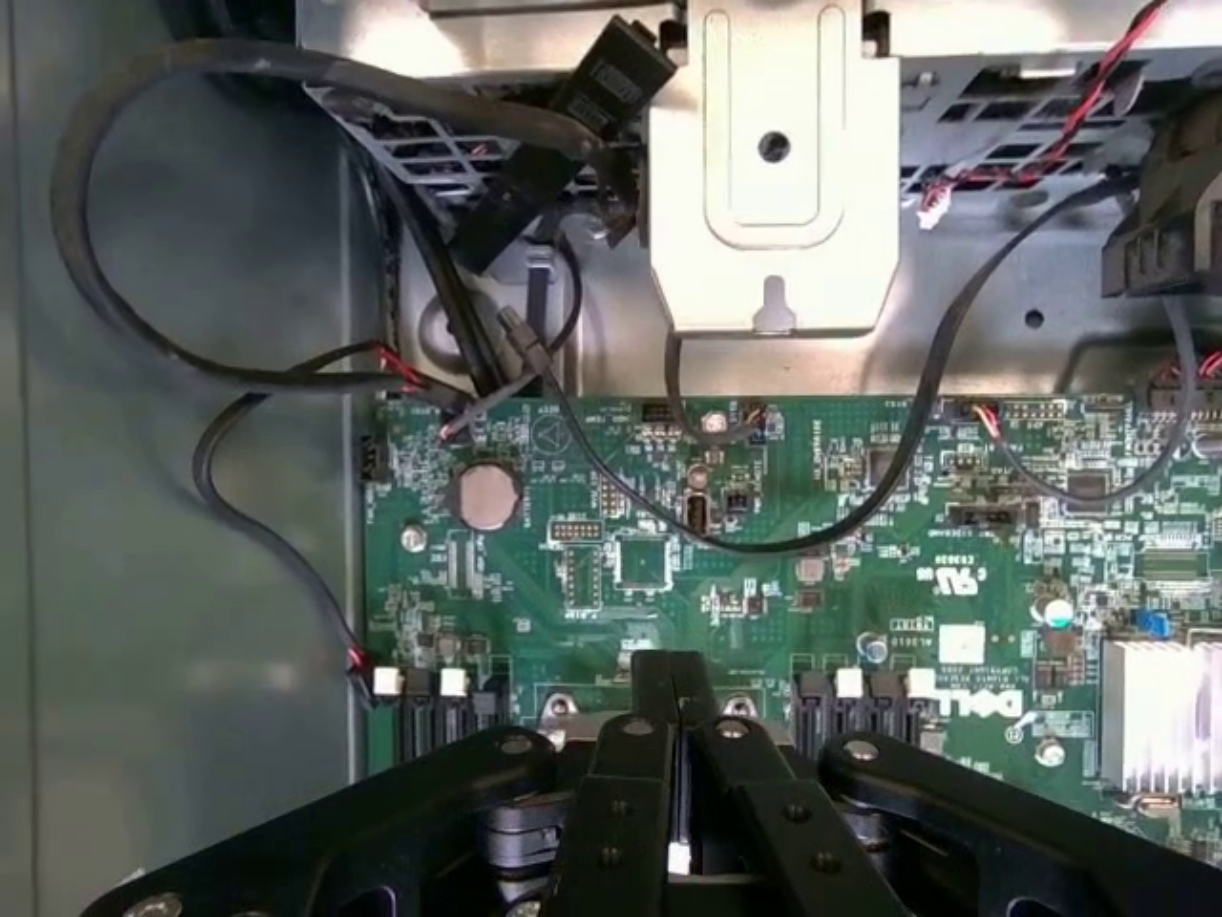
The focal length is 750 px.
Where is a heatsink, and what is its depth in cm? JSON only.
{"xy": [1156, 711], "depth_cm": 21.5}
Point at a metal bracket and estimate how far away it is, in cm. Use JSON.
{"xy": [774, 172], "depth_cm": 14.7}
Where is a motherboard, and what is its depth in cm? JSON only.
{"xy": [764, 554], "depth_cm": 23.2}
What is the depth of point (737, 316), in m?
0.15
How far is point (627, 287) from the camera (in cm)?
24.7
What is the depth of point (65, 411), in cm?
12.7
